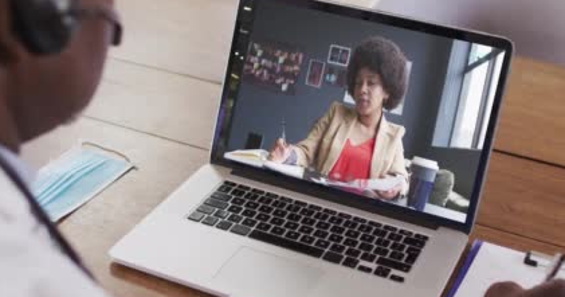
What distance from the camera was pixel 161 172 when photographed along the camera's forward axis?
3.94ft

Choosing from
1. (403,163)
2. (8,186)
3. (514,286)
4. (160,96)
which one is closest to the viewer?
(8,186)

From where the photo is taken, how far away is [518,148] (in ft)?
4.25

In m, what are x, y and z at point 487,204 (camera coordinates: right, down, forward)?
(0.26, 0.07, 1.17)

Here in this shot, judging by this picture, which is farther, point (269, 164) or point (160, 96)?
point (160, 96)

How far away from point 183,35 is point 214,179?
48 cm

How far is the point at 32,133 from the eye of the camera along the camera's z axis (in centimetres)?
72

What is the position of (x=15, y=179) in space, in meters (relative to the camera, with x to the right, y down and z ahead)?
(-0.19, 0.02, 0.64)

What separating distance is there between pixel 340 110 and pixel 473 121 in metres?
0.16

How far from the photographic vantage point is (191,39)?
157 centimetres

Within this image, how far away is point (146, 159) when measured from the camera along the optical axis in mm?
1229

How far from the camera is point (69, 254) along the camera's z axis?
0.71m

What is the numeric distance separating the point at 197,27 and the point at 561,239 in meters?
0.77

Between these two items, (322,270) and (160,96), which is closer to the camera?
(322,270)

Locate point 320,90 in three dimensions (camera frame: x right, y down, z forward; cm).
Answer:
(5, -7, 115)

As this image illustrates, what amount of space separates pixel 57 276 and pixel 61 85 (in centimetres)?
18

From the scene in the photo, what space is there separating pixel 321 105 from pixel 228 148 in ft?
0.46

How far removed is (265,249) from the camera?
105 cm

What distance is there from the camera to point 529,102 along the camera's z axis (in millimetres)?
1410

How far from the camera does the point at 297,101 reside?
116 cm

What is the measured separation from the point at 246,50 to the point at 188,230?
26 cm

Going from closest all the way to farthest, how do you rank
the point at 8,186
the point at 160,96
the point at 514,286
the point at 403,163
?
the point at 8,186
the point at 514,286
the point at 403,163
the point at 160,96

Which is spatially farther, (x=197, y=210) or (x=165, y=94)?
(x=165, y=94)
